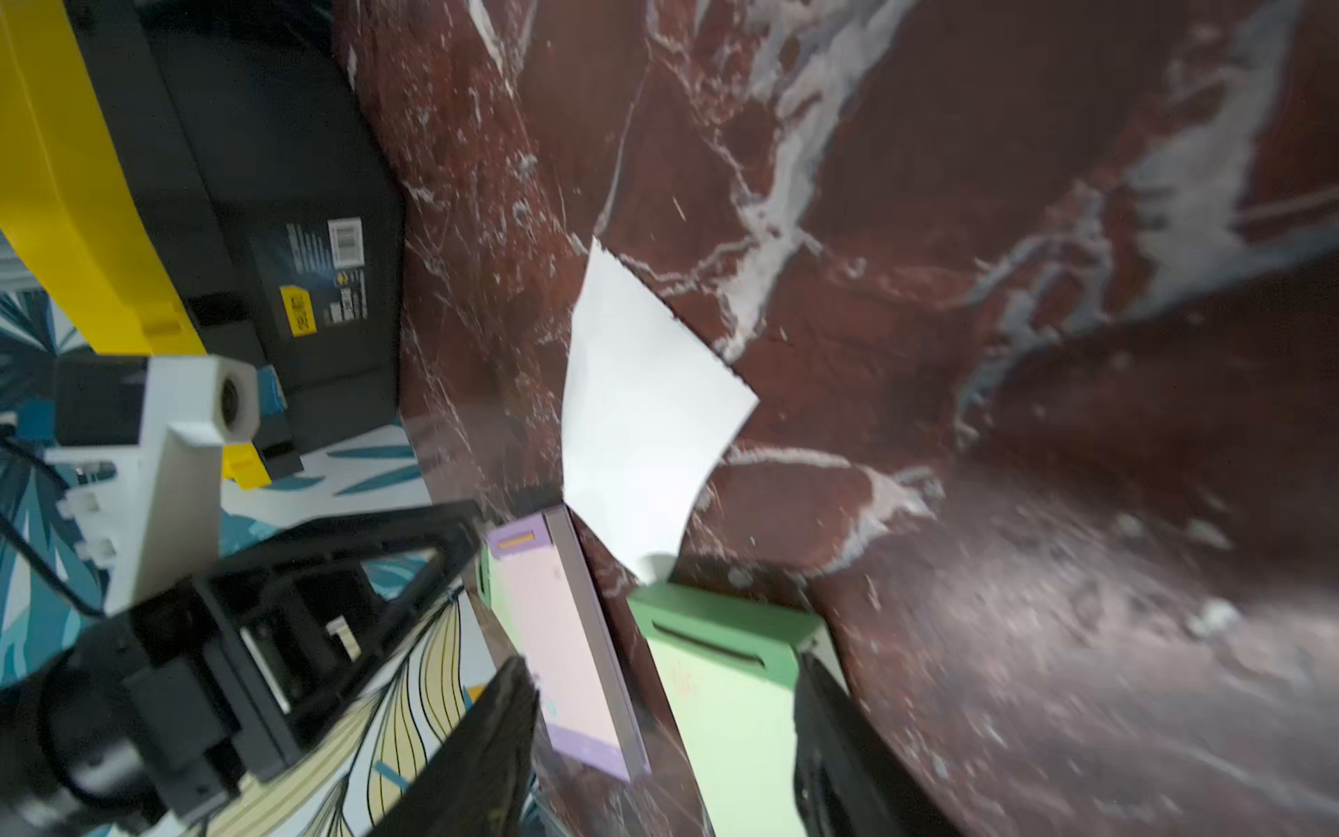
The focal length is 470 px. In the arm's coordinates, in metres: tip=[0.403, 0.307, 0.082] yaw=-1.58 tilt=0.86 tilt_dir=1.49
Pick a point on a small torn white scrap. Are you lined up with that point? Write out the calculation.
Small torn white scrap: at (657, 405)
Where the gripper would land if lowered vertically: (841, 534)
Error right in the picture ≈ -0.077 m
Error up in the picture ≈ 0.014 m
Picture right, in the arm's axes = (cos(yaw), sin(yaw)) = (cos(-1.58), sin(-1.58)) = (-0.009, -1.000)
Picture up, in the arm's axes = (-sin(yaw), cos(yaw)) = (1.000, -0.009)
Move = error right × picture right + error up × picture up = -0.077 × (-0.009, -1.000) + 0.014 × (1.000, -0.009) = (0.015, 0.077) m
Target = tip + move = (0.403, 0.307) + (0.015, 0.077) = (0.418, 0.384) m
Length of the move = √(0.015² + 0.077²) = 0.078 m
Lined up (within 0.02 m)? 0.078 ≥ 0.02, so no
